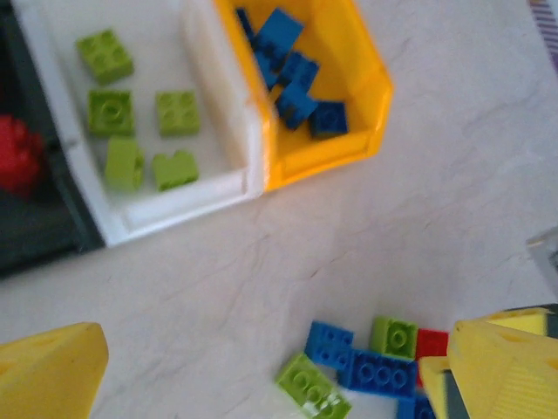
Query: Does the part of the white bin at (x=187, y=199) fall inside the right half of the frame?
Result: No
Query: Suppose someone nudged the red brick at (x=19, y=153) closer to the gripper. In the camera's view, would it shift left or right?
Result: Right
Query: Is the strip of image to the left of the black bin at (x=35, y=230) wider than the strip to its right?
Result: No
